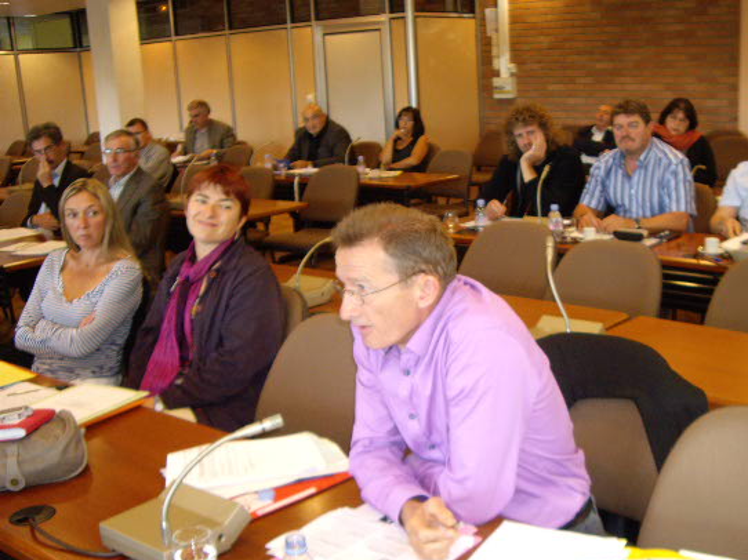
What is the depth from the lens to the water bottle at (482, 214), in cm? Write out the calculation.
Opposite edges: (479, 198), (481, 230)
Actual span across the view ≈ 16.3 cm
Span in pixels = √((481 - 479)² + (230 - 198)²) = 32 px
Focal length ≈ 970 px
Depth = focal length · actual span / span in pixels = 970 · 16.3 / 32 = 494.1 cm
